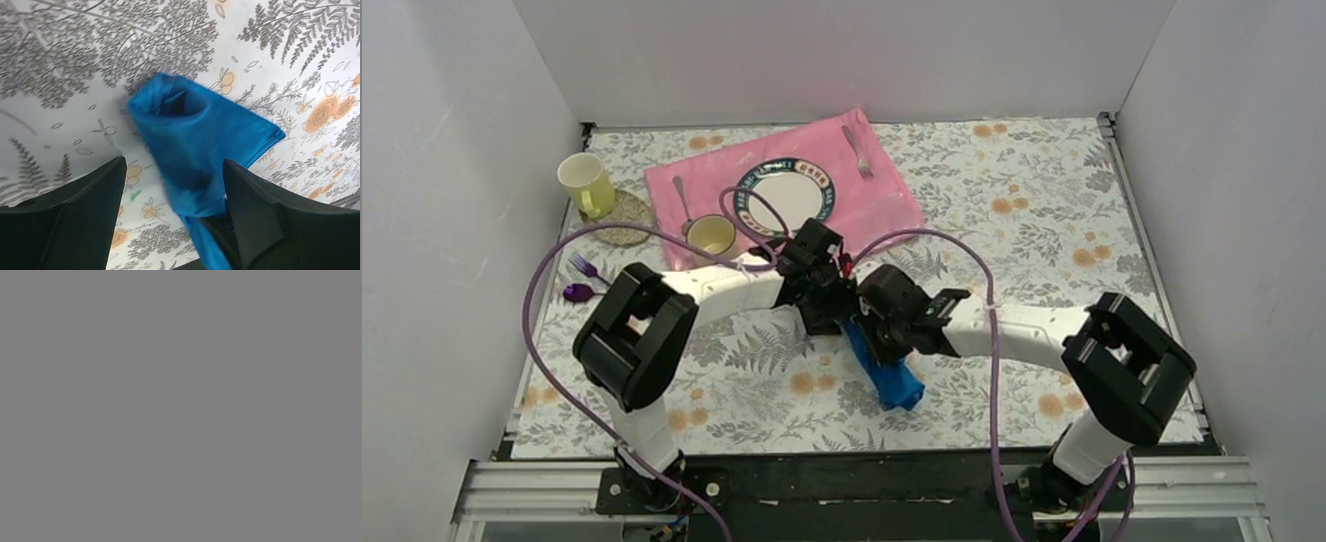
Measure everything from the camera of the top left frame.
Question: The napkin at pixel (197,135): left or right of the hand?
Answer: Right.

